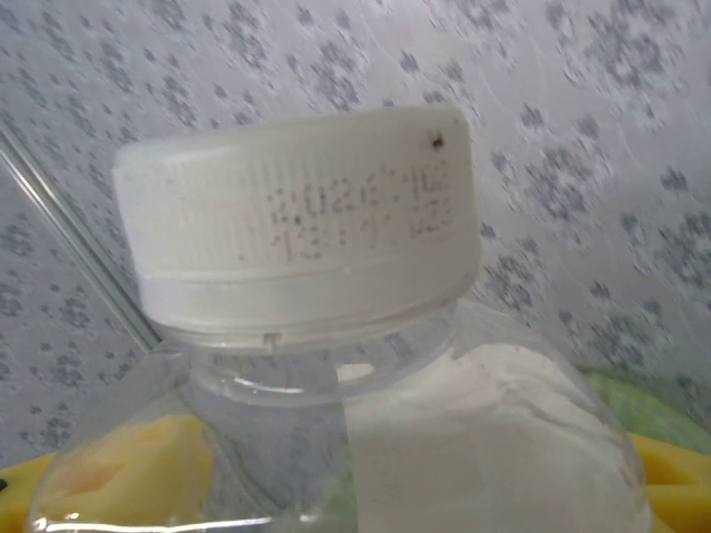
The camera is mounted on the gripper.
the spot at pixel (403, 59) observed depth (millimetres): 286
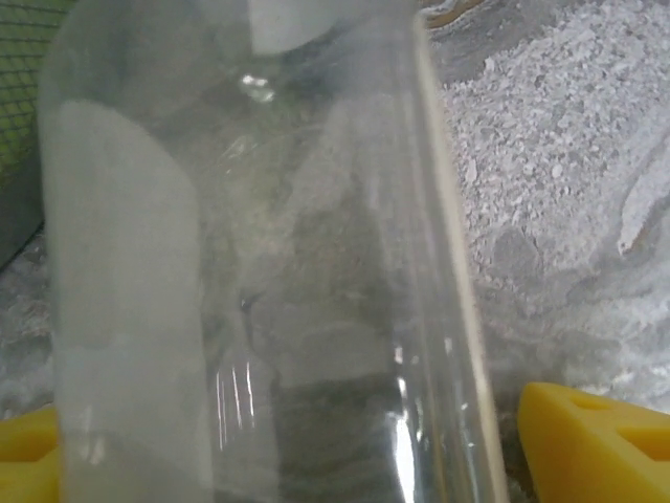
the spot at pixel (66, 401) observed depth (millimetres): 111
